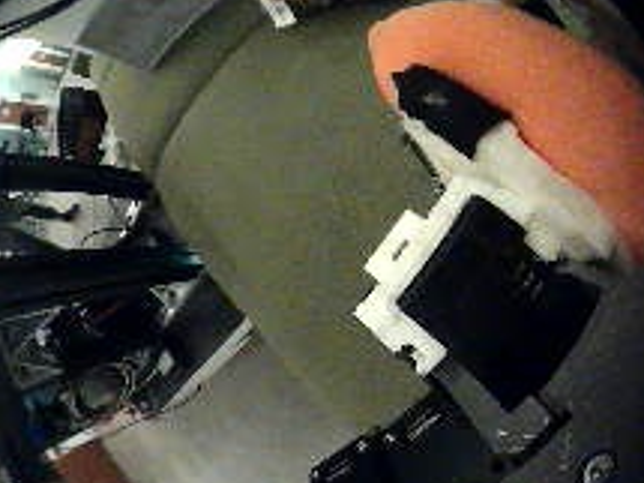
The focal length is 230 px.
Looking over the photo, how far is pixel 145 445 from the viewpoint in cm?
93.6

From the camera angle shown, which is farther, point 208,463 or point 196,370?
point 208,463

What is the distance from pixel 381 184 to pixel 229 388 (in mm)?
1031

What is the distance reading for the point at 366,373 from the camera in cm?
17.9

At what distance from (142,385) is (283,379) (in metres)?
0.50

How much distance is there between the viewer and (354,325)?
0.18 metres

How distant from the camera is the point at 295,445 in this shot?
2.334 ft

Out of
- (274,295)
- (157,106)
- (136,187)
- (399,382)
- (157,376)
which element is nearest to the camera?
(399,382)

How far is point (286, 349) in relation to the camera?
0.21 metres

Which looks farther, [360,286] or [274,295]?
[274,295]

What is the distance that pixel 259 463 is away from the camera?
2.468 ft

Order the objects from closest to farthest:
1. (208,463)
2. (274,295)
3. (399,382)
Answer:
1. (399,382)
2. (274,295)
3. (208,463)

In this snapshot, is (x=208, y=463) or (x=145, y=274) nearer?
(x=145, y=274)

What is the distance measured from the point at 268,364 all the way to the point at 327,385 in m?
0.68

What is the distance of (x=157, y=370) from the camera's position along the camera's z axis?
1.403ft

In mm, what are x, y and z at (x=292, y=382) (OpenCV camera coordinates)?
(-108, 521, 719)

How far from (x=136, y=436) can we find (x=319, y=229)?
2244 mm

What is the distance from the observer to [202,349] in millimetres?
387

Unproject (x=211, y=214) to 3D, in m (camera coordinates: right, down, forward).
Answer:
(-0.126, -0.034, 0.240)

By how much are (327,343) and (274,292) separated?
7.3 cm

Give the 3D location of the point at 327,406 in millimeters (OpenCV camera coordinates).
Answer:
(8, 167, 190)

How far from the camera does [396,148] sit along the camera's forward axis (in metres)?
0.18

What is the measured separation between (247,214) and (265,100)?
4.98 inches
